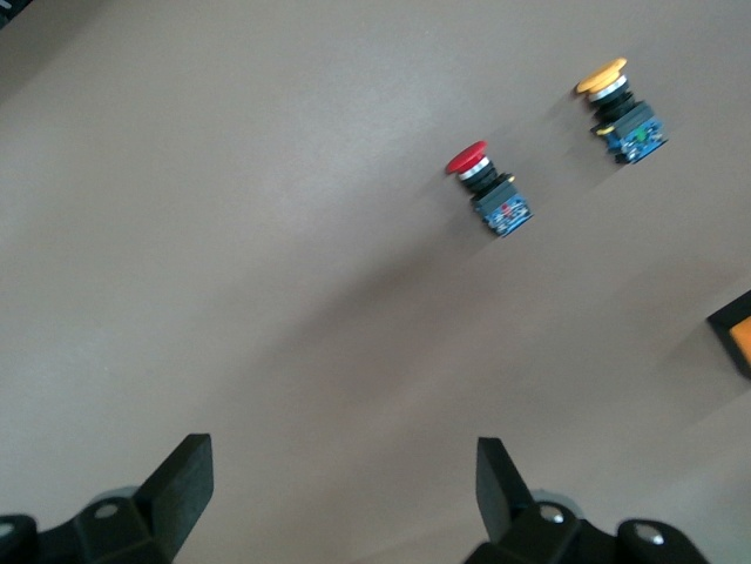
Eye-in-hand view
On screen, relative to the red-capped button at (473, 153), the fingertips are lower.
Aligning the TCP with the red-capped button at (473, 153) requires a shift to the right.
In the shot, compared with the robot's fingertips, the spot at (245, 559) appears lower.
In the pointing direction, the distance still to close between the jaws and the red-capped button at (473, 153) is 22.7 centimeters.
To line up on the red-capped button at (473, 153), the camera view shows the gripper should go up.
